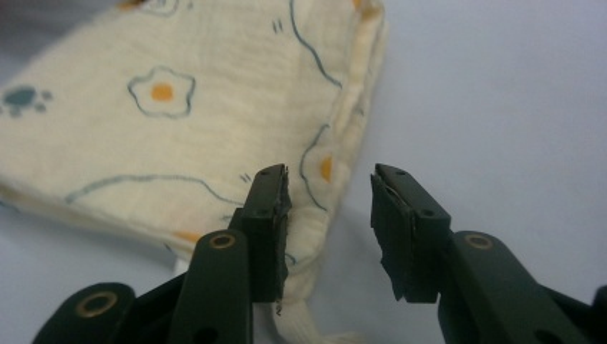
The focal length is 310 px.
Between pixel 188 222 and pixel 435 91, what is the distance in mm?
130

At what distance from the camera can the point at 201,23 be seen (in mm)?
181

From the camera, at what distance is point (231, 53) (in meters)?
0.171

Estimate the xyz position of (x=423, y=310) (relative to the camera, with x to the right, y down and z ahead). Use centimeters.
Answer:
(4.4, 5.1, 11.3)

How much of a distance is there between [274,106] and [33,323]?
0.431ft

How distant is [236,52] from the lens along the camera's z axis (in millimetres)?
171

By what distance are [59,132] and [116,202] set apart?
0.188ft

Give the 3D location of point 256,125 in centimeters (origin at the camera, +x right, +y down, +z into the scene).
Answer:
(-2.3, -2.3, 15.3)

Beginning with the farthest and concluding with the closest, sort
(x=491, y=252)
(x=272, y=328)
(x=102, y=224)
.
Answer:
1. (x=102, y=224)
2. (x=272, y=328)
3. (x=491, y=252)

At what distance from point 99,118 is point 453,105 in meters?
0.175

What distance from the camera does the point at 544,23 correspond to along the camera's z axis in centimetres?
17.7

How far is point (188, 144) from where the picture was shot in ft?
0.485

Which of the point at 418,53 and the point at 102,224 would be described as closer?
the point at 102,224

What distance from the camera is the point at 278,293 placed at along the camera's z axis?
3.00 inches

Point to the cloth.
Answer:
[337, 178]

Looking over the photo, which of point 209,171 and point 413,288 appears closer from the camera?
point 413,288

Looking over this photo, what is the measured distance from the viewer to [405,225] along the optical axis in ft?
0.242

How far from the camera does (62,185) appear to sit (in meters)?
0.126
